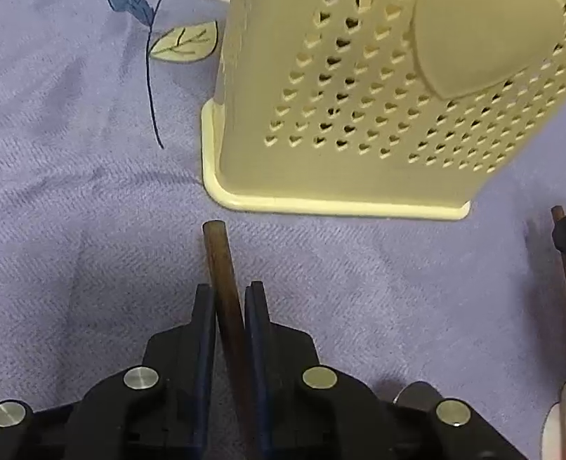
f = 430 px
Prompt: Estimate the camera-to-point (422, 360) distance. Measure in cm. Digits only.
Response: 15.7

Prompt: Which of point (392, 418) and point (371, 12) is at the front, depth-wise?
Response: point (392, 418)

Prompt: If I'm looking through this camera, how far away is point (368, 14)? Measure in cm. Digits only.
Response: 9.9

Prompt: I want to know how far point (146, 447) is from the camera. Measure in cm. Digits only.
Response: 6.4

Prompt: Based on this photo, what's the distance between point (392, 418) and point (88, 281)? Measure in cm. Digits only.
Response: 10.5

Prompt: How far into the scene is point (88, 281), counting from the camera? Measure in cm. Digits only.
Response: 13.3

